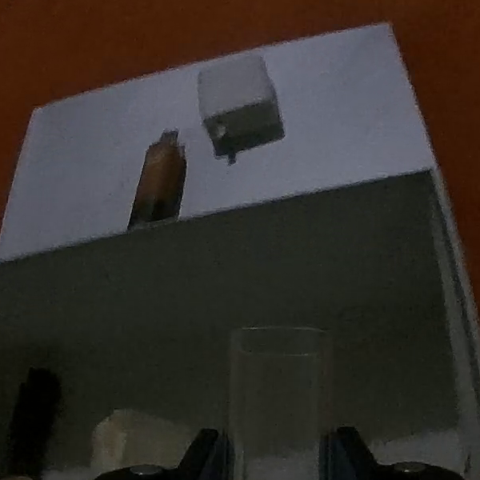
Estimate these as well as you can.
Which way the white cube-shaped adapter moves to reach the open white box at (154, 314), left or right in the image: left.
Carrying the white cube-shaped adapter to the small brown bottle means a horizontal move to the left in the frame.
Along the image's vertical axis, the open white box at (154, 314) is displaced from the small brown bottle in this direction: down.
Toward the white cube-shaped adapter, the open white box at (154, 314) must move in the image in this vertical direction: up.
